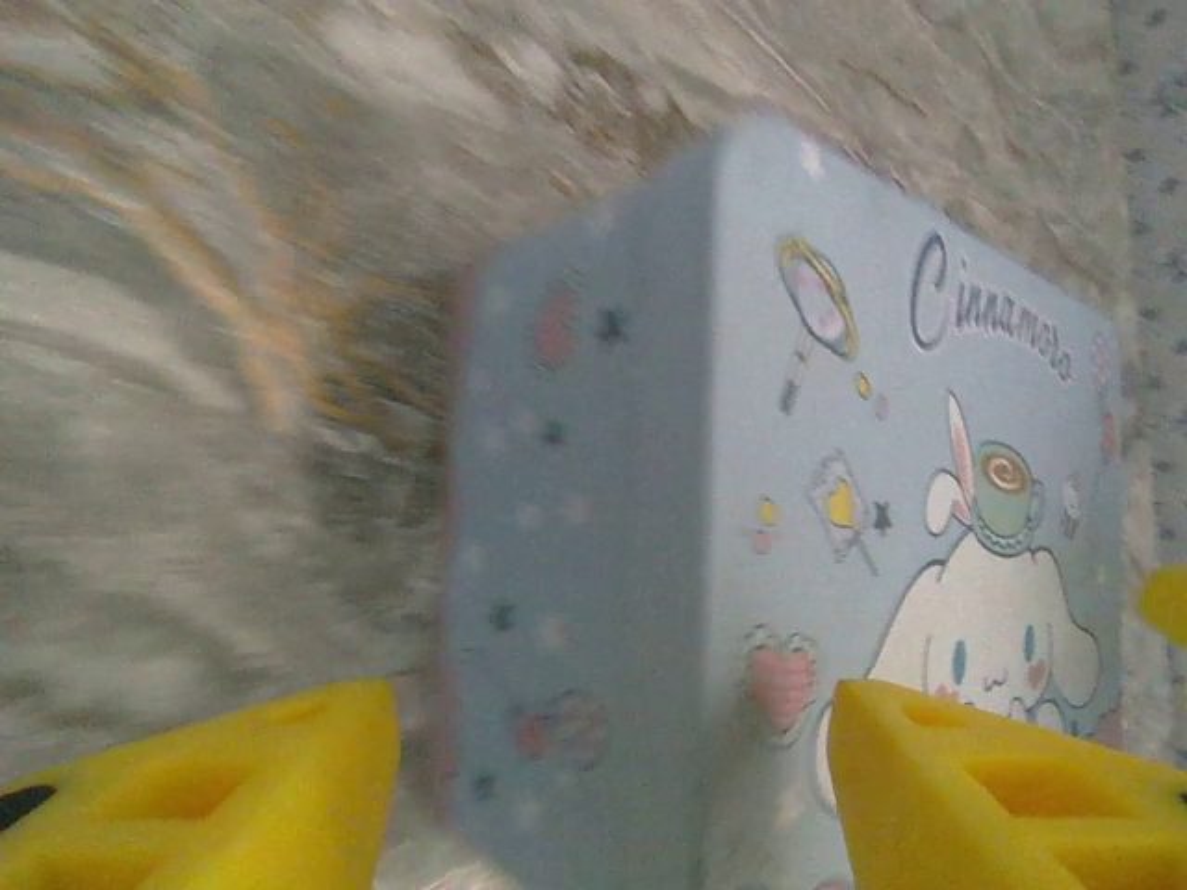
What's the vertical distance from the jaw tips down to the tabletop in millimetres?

64 mm

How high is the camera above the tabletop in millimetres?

135 mm

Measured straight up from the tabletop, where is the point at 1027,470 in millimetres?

75 mm

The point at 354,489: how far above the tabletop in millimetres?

0 mm

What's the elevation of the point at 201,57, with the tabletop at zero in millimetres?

0 mm

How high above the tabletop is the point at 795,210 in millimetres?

75 mm

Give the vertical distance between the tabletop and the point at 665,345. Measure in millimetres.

66 mm

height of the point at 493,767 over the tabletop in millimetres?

27 mm

